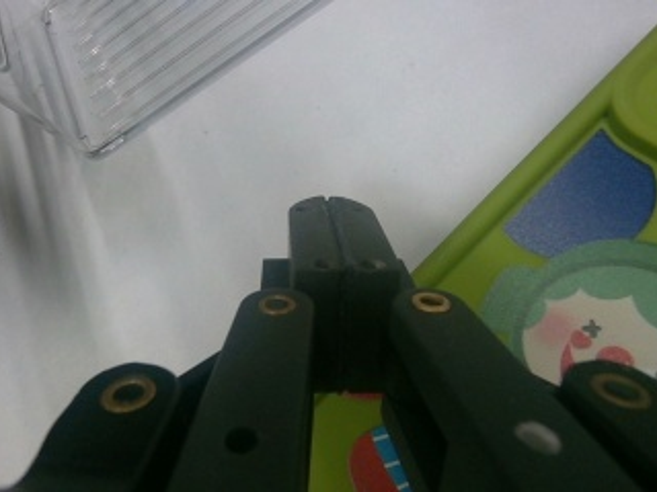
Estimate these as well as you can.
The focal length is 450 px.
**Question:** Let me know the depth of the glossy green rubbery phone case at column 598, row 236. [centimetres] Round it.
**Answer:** 9 centimetres.

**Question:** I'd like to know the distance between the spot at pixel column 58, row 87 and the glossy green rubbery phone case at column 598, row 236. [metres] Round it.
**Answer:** 0.19 metres.

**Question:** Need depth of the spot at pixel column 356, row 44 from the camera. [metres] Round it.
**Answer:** 0.14 metres.

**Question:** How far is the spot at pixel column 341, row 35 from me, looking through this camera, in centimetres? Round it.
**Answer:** 14 centimetres.

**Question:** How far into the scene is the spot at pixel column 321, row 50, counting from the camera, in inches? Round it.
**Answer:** 6 inches.

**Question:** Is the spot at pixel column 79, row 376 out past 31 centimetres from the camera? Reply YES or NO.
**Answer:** NO.

